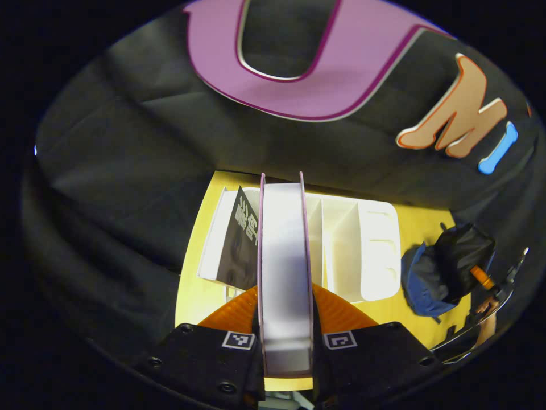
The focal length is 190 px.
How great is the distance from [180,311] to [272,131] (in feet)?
1.771

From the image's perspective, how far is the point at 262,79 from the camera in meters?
0.192

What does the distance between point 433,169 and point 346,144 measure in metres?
0.297

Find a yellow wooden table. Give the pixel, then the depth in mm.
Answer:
(197,285), 412 mm

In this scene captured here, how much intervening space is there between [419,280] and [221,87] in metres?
0.736

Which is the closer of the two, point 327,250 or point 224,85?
point 224,85

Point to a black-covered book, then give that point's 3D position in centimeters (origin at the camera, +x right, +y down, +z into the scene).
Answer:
[240,238], at (-5.1, 5.8, 27.1)

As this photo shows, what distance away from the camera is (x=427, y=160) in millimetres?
320

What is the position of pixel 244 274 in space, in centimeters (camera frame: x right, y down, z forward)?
(-4.7, 12.4, 26.6)

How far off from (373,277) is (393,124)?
1.093ft

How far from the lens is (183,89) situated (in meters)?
0.226

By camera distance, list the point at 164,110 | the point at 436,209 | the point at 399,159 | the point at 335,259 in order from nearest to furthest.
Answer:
the point at 164,110, the point at 399,159, the point at 335,259, the point at 436,209

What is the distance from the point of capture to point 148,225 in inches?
20.46

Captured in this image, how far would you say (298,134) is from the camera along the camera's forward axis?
319 mm

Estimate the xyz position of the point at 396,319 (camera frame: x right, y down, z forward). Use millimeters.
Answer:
(377, 411, 363)

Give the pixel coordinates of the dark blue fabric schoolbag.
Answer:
(430, 279)

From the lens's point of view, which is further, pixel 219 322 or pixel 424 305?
pixel 424 305

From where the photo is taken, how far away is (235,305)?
99 mm

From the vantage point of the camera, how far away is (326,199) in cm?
36.5

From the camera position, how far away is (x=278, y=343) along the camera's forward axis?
0.241 ft
